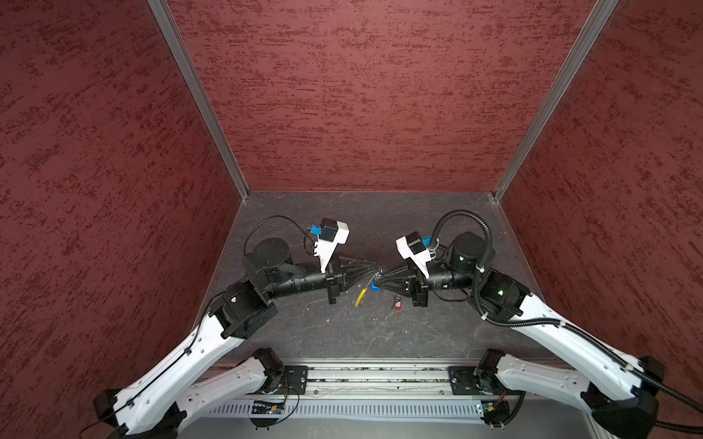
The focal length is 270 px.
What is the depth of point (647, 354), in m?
0.418
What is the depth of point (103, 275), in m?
0.581
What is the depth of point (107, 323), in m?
0.591
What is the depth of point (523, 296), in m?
0.481
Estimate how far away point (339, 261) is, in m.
0.487
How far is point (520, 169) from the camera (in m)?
1.124
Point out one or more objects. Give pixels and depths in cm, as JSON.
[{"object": "aluminium mounting rail", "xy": [325, 381], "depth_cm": 76.7}, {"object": "white slotted cable duct", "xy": [294, 410], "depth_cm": 69.8}]
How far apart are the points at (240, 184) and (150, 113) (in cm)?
51.7
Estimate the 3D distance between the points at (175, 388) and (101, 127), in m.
0.556
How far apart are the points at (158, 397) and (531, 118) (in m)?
1.279
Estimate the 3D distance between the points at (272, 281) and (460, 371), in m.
0.640
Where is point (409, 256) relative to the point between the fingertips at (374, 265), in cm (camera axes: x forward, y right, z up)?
-2.7, 6.5, 2.3
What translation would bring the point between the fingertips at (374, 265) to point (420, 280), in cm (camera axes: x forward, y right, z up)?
-0.7, 9.0, -2.7
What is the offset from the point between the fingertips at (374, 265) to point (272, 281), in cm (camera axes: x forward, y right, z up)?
-8.7, -17.1, -1.0
